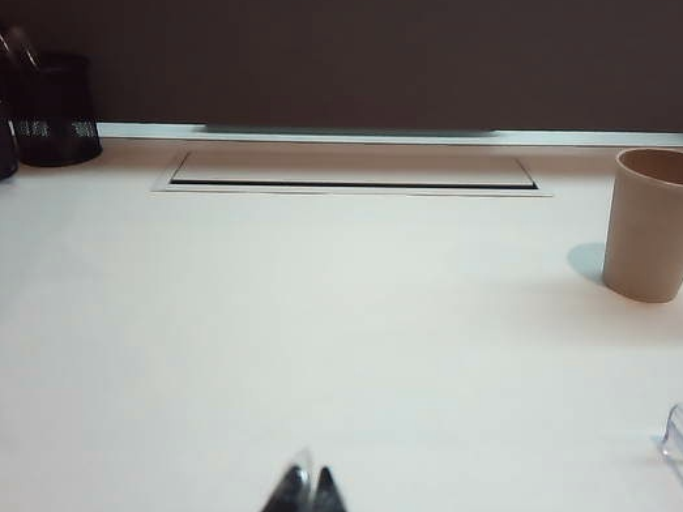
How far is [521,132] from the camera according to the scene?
75.0cm

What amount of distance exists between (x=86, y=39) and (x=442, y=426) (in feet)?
1.821

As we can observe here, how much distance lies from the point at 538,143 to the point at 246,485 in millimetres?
580

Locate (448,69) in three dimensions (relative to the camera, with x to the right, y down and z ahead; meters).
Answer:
(0.118, -0.206, 0.650)

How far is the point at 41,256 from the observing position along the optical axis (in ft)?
1.541

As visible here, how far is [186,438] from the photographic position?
1.022 feet

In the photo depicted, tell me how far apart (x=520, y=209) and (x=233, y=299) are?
0.952 ft

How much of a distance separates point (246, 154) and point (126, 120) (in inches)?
5.65

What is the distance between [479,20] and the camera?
622mm

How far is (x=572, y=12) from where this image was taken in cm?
61.7

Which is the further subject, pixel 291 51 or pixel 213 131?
pixel 213 131

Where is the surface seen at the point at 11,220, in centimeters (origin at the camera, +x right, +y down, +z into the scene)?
(-28.3, -3.1, 52.3)

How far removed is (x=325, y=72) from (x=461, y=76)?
0.151 m

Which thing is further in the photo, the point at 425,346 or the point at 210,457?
the point at 425,346

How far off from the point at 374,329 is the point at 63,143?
418 millimetres

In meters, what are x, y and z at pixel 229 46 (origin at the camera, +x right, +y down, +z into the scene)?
(-0.120, -0.224, 0.640)

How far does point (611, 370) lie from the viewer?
0.358 metres

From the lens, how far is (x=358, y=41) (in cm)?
63.4

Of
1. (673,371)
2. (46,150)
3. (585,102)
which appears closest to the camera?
(673,371)

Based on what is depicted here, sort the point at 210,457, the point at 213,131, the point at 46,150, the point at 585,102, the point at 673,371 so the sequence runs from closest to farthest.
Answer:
the point at 210,457, the point at 673,371, the point at 46,150, the point at 585,102, the point at 213,131

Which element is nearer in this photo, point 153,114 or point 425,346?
point 425,346

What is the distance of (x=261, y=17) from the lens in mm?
623

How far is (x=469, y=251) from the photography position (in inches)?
19.14
